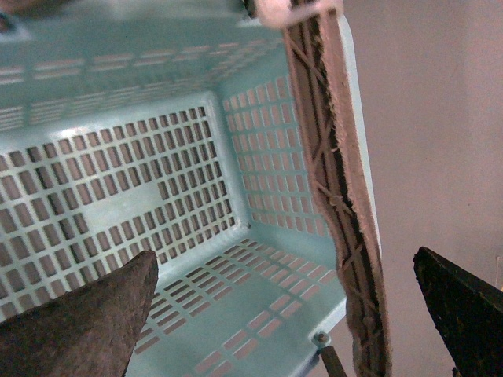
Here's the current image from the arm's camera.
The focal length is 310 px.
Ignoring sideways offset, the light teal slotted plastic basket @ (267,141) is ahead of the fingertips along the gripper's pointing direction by 27.0cm.
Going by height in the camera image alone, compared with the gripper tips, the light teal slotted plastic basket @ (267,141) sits higher.
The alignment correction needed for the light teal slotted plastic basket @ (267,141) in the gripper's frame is 1.0cm to the right and 6.6cm down.
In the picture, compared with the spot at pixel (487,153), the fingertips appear lower.
